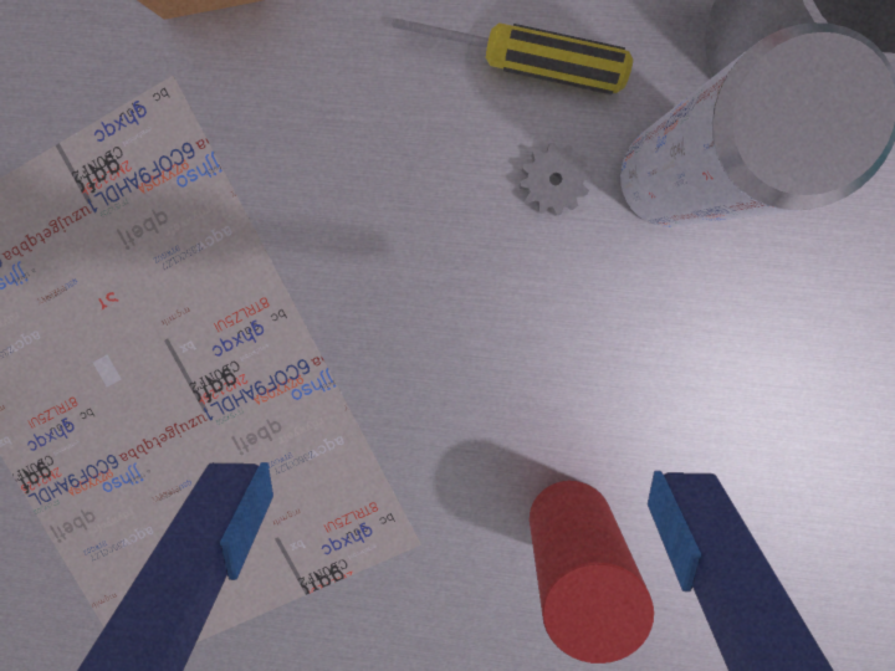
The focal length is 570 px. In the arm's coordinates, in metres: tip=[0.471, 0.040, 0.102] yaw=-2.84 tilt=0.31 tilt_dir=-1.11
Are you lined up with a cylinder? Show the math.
Cylinder: at (587, 575)
Where the gripper would land: (476, 358)
Error right in the picture ≈ 0.049 m
Error up in the picture ≈ -0.075 m
Picture right, in the arm's axes = (cos(yaw), sin(yaw)) = (cos(-2.84), sin(-2.84)) = (-0.955, -0.297)
Picture up, in the arm's axes = (-sin(yaw), cos(yaw)) = (0.297, -0.955)
Move = error right × picture right + error up × picture up = 0.049 × (-0.955, -0.297) + (-0.075) × (0.297, -0.955) = (-0.069, 0.057) m
Goal = tip + move = (0.471, 0.040) + (-0.069, 0.057) = (0.402, 0.097) m
Distance to move = √((-0.069)² + 0.057²) = 0.089 m
Lined up (within 0.02 m)? 0.089 ≥ 0.02, so no
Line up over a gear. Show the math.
Gear: at (564, 173)
Where the gripper would land: (476, 358)
Error right in the picture ≈ 0.043 m
Error up in the picture ≈ 0.099 m
Picture right, in the arm's axes = (cos(yaw), sin(yaw)) = (cos(-2.84), sin(-2.84)) = (-0.955, -0.297)
Picture up, in the arm's axes = (-sin(yaw), cos(yaw)) = (0.297, -0.955)
Move = error right × picture right + error up × picture up = 0.043 × (-0.955, -0.297) + 0.099 × (0.297, -0.955) = (-0.012, -0.107) m
Goal = tip + move = (0.471, 0.040) + (-0.012, -0.107) = (0.459, -0.067) m
Distance to move = √((-0.012)² + (-0.107)²) = 0.108 m
Lined up before the move (within 0.02 m)? 0.108 ≥ 0.02, so no
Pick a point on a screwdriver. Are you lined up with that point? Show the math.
Screwdriver: at (545, 55)
Where the gripper would land: (476, 358)
Error right in the picture ≈ 0.031 m
Error up in the picture ≈ 0.153 m
Picture right, in the arm's axes = (cos(yaw), sin(yaw)) = (cos(-2.84), sin(-2.84)) = (-0.955, -0.297)
Picture up, in the arm's axes = (-sin(yaw), cos(yaw)) = (0.297, -0.955)
Move = error right × picture right + error up × picture up = 0.031 × (-0.955, -0.297) + 0.153 × (0.297, -0.955) = (0.016, -0.155) m
Goal = tip + move = (0.471, 0.040) + (0.016, -0.155) = (0.487, -0.115) m
Distance to move = √(0.016² + (-0.155)²) = 0.156 m
Lined up (within 0.02 m)? 0.156 ≥ 0.02, so no
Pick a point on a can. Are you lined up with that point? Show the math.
Can: at (768, 132)
Where the gripper would land: (476, 358)
Error right in the picture ≈ 0.087 m
Error up in the picture ≈ 0.094 m
Picture right, in the arm's axes = (cos(yaw), sin(yaw)) = (cos(-2.84), sin(-2.84)) = (-0.955, -0.297)
Picture up, in the arm's axes = (-sin(yaw), cos(yaw)) = (0.297, -0.955)
Move = error right × picture right + error up × picture up = 0.087 × (-0.955, -0.297) + 0.094 × (0.297, -0.955) = (-0.055, -0.116) m
Goal = tip + move = (0.471, 0.040) + (-0.055, -0.116) = (0.416, -0.076) m
Distance to move = √((-0.055)² + (-0.116)²) = 0.128 m
Lined up (within 0.02 m)? 0.128 ≥ 0.02, so no
